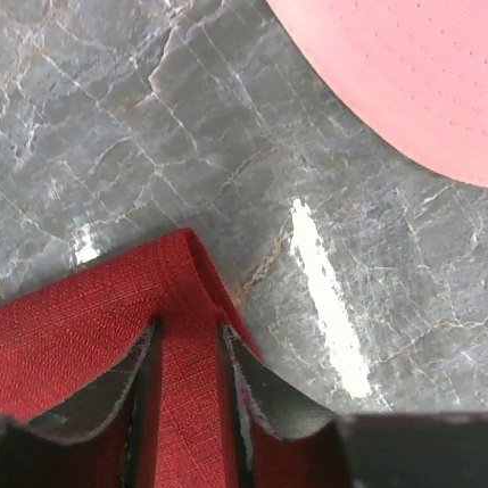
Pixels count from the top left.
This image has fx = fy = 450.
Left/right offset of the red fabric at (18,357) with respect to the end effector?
About 0.061 m left.
